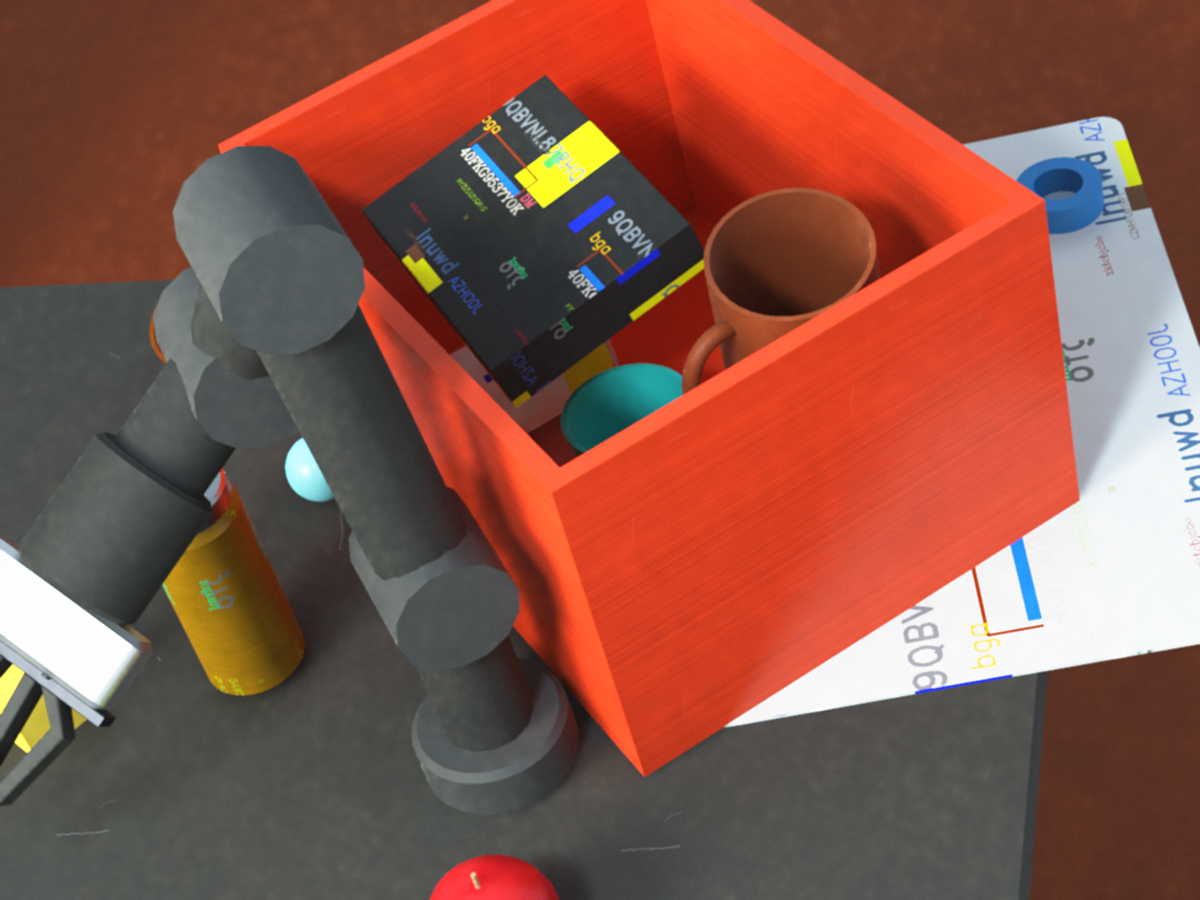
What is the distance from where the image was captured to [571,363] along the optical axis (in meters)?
1.357

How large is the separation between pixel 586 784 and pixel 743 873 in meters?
0.111

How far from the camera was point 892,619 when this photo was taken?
1338 millimetres

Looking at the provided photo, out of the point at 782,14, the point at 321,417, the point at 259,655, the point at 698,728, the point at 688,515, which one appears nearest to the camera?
the point at 321,417

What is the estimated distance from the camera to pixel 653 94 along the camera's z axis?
156.6cm

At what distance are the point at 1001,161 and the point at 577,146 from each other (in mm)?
348

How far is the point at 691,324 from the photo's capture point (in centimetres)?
155.3

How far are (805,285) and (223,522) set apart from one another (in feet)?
1.154

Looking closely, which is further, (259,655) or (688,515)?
(259,655)

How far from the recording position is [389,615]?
3.940 ft

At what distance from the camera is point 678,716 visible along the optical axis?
4.215 ft

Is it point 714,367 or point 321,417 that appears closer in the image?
point 321,417

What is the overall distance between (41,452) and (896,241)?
605 millimetres

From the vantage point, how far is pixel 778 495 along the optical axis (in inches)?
48.63

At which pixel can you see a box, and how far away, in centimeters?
[535,239], 137.5 centimeters

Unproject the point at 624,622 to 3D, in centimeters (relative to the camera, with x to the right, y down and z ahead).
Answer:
(1.2, 8.8, 122.4)

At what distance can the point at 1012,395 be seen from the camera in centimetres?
129.2

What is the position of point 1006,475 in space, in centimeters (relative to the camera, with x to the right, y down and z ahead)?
(22.4, 1.4, 132.5)
